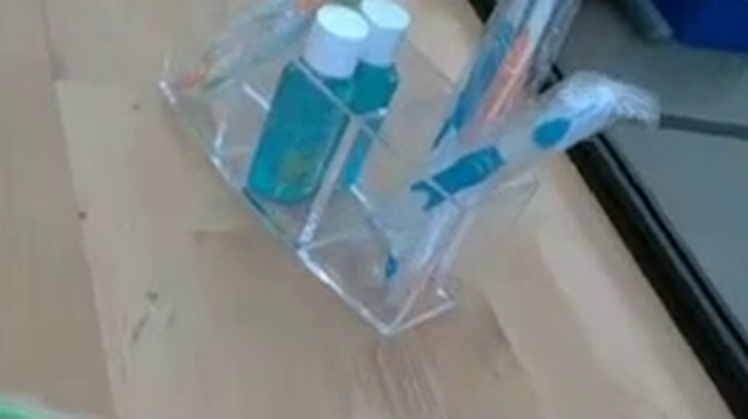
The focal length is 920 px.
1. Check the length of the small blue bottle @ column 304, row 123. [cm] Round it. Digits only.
9
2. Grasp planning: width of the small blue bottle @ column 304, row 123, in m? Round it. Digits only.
0.03
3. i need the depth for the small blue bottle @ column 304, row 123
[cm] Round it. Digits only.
38
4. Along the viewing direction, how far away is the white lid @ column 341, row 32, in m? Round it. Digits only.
0.36
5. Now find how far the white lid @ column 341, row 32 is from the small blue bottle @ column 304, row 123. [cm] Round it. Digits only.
4
